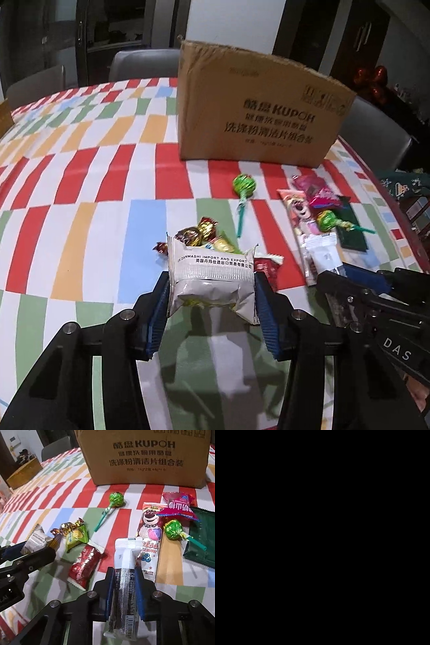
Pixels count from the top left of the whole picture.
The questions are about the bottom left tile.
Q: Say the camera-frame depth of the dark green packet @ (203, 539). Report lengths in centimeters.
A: 12.6
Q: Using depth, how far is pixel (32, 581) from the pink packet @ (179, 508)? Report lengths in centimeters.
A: 25.3
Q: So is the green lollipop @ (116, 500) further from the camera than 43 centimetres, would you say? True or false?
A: False.
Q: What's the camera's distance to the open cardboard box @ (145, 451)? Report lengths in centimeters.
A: 16.6
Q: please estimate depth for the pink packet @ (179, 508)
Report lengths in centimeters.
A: 13.9
